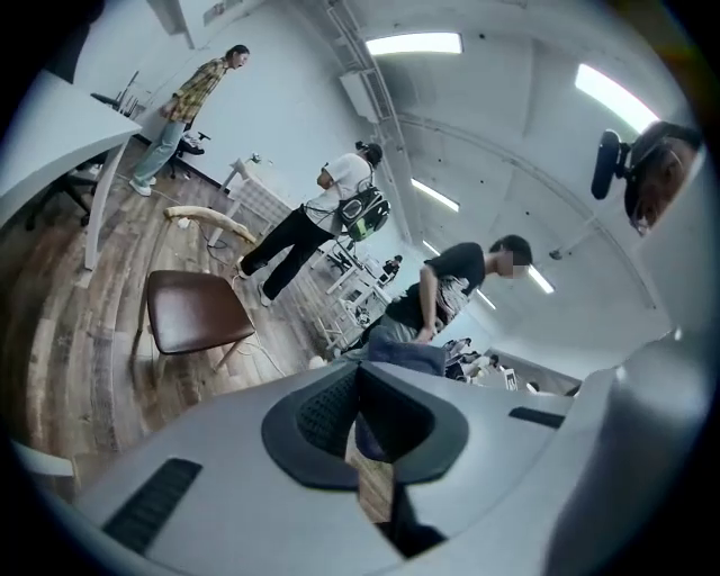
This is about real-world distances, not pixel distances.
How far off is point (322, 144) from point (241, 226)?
324.5 cm

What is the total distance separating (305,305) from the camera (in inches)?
80.73

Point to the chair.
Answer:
(197,313)

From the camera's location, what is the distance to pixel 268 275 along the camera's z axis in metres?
1.830

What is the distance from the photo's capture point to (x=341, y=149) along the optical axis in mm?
2979

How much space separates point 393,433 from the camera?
2.85 inches

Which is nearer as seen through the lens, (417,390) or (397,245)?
(417,390)

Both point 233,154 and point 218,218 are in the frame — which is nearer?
point 218,218

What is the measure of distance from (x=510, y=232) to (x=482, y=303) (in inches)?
113.91

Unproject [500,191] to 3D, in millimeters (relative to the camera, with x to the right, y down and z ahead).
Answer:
(2593, -1674, 2330)

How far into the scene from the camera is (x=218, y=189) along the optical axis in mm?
2232

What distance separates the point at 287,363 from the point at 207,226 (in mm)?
1658

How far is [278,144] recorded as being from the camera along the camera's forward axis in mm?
2296

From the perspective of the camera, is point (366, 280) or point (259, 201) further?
point (366, 280)

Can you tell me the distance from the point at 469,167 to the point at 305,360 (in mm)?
3958

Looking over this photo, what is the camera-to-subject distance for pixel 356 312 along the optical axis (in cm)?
189.8

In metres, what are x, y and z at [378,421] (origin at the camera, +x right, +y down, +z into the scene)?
(0.012, 0.081, 0.083)

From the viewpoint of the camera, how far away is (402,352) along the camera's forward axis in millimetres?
161
